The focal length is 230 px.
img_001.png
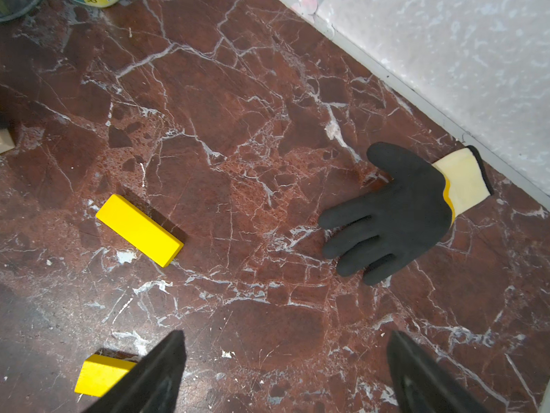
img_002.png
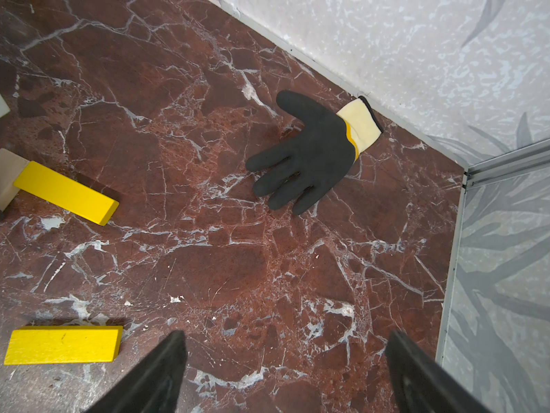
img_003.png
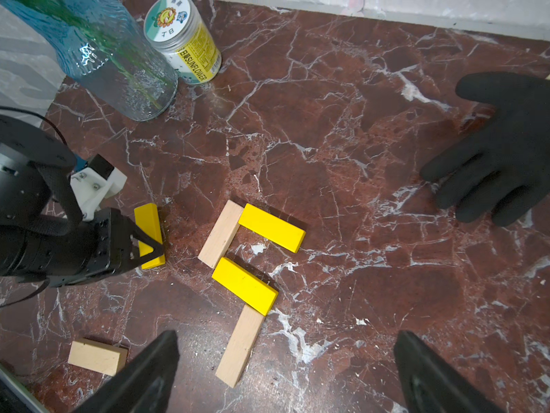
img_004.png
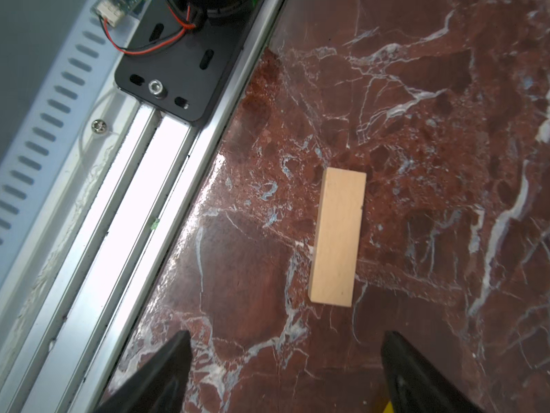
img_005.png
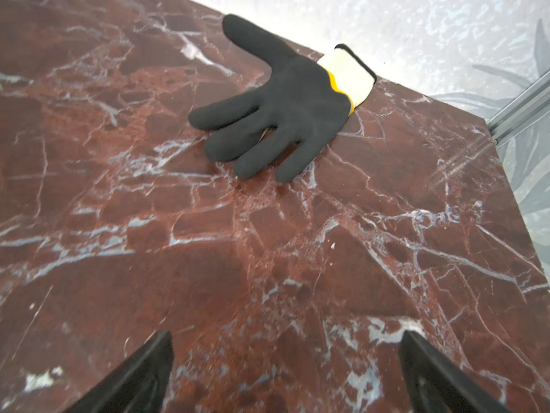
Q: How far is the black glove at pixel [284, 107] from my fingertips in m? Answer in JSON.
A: {"value_m": 0.194}
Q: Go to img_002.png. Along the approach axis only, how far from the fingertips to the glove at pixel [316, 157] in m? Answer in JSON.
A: {"value_m": 0.280}
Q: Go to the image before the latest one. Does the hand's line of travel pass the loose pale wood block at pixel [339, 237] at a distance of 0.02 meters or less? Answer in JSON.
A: {"value": false}
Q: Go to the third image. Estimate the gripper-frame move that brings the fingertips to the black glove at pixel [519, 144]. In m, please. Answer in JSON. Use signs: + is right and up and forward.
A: {"right_m": 0.259, "up_m": 0.032, "forward_m": 0.199}
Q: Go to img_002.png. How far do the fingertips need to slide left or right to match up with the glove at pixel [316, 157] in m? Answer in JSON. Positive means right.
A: {"right_m": 0.044}
